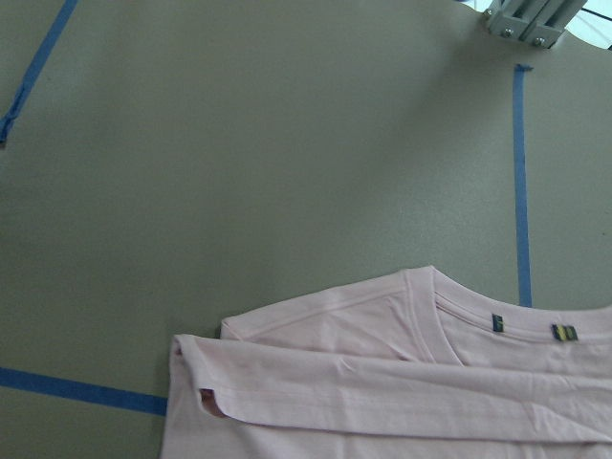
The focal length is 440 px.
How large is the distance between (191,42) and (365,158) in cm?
17.6

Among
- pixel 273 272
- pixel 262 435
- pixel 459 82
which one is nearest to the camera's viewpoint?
pixel 262 435

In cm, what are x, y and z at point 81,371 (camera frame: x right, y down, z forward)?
(-13.5, 8.4, 26.8)

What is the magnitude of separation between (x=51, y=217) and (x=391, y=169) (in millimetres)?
250

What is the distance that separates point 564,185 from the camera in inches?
14.85

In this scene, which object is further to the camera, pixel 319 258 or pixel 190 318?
pixel 319 258

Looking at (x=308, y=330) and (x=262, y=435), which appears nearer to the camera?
(x=262, y=435)

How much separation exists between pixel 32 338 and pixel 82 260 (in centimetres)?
5.5

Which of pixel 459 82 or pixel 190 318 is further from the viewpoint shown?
pixel 459 82

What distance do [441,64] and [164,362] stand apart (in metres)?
0.342

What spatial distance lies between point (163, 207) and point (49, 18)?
0.640 feet

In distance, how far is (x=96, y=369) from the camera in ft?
0.884

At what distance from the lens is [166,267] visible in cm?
29.9

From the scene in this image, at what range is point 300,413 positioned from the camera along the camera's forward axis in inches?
10.81

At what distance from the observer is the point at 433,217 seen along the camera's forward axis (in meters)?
0.346

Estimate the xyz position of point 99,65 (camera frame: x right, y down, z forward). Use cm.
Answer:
(-16.3, -13.2, 35.1)

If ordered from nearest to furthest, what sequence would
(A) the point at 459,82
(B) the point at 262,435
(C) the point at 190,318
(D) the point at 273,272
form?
(B) the point at 262,435 → (C) the point at 190,318 → (D) the point at 273,272 → (A) the point at 459,82

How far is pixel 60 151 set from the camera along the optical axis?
12.53 inches

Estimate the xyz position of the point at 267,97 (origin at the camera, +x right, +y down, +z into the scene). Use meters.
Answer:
(-0.032, -0.111, 0.365)

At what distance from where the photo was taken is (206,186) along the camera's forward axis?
326mm

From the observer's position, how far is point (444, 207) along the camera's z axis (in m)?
0.351

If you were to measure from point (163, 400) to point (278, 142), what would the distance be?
0.201 meters

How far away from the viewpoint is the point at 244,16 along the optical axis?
392 mm
